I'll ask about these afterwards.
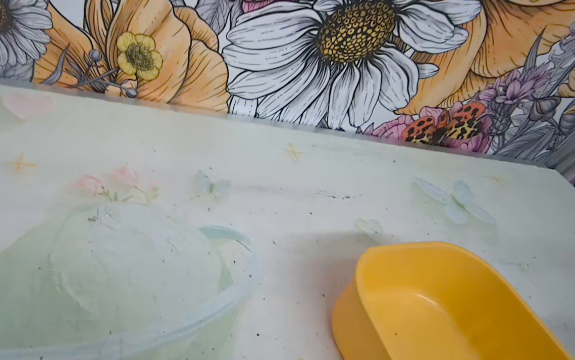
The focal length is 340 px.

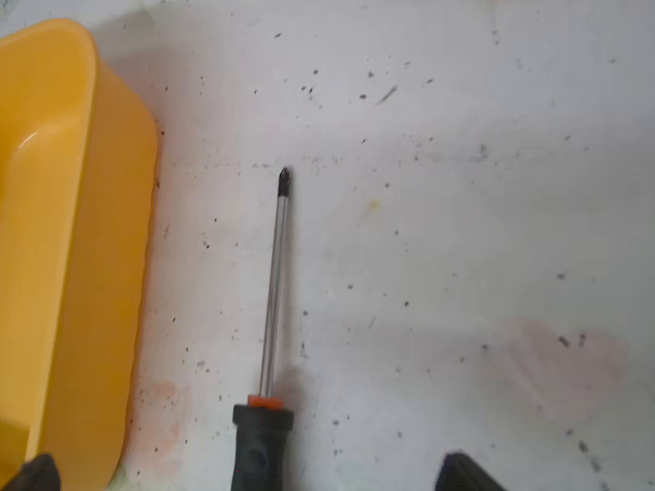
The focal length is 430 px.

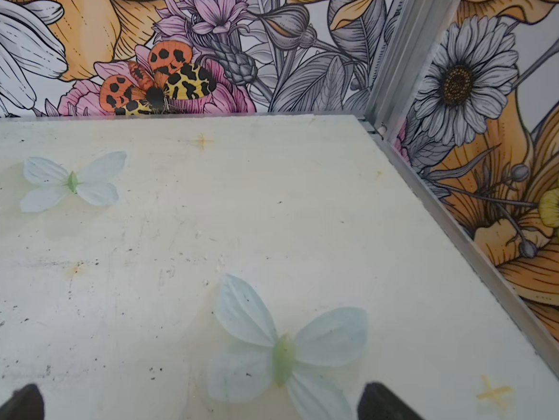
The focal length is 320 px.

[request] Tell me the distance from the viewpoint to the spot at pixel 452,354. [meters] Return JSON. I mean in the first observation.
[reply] {"result_m": 0.340}
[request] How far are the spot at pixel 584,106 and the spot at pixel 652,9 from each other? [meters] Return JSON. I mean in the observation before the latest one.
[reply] {"result_m": 0.043}
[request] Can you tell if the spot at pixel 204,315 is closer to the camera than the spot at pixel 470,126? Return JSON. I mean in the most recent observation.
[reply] {"result": true}
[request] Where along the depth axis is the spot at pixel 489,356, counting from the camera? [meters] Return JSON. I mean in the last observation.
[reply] {"result_m": 0.264}
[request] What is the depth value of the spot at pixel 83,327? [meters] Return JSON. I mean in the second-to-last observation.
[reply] {"result_m": 0.168}
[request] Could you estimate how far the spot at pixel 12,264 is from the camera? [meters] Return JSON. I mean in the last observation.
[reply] {"result_m": 0.205}
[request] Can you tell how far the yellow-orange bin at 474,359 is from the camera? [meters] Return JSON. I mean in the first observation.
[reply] {"result_m": 0.345}
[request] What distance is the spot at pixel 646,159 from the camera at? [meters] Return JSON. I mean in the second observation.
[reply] {"result_m": 0.172}
